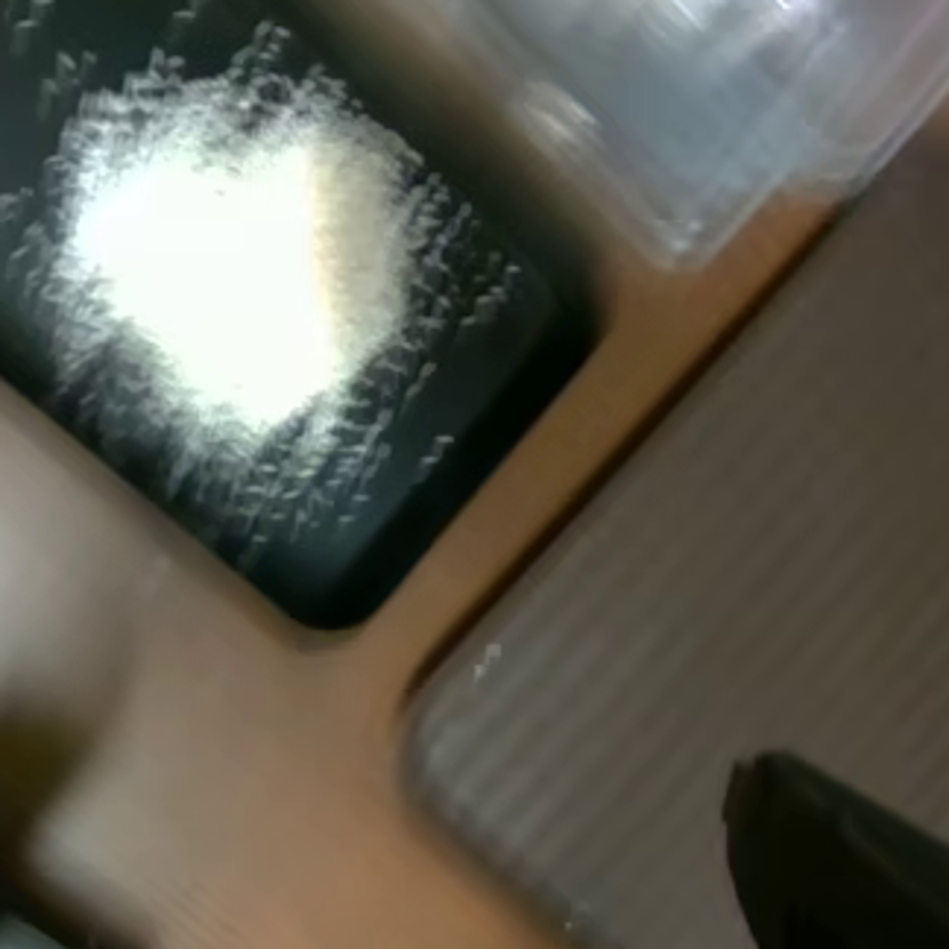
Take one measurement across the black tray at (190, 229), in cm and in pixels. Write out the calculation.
Actual size ≈ 18.8 cm
Opposite edges: (41, 409), (341, 49)
Apparent size = √((341 − 41)² + (409 − 49)²) = 469 px
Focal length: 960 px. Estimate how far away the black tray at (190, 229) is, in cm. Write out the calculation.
Distance = focal length × actual size / apparent size = 960 × 18.8 / 469 = 38.5 cm
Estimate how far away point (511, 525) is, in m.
0.416
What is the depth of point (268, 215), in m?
0.383
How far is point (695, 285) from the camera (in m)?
0.425
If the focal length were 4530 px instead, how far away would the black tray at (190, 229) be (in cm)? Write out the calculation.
Distance = focal length × actual size / apparent size = 4530 × 18.8 / 469 = 181.6 cm
